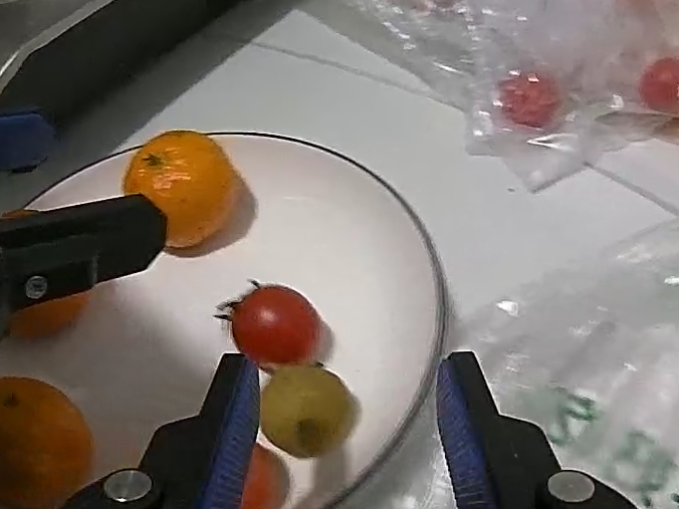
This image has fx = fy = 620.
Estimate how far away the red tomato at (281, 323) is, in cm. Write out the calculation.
Actual size ≈ 2.6 cm
Endpoints: (237, 346), (313, 308)
Apparent size = √((313 - 237)² + (346 - 308)²) = 85 px
Depth = focal length × actual size / apparent size = 620 × 2.6 / 85 = 19.0 cm
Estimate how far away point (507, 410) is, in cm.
18.1
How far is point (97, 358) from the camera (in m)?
0.205
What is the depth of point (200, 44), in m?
0.393
